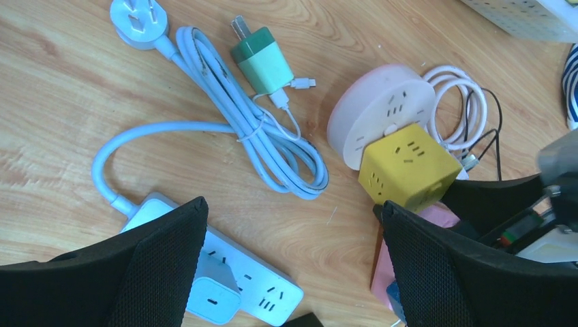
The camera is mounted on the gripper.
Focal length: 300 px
Would at least one of these be false in the camera view: 'the pink power strip is left of the gripper', 'the gripper is right of the pink power strip'?
Answer:
yes
Sorting the image centre and the yellow cube socket by x ascending, which comes first, the centre or the object?
Answer:
the centre
Numbering them 1 and 2 from the right in this photo, which gets number 1, the yellow cube socket or the green plug?
Answer:
the yellow cube socket
A hand reaching in from which edge of the photo is less likely to knock the pink power strip, left or right?
Answer:
left
If a scanner read this picture from top to bottom, which of the green plug or the yellow cube socket would get scanned last?
Answer:
the yellow cube socket
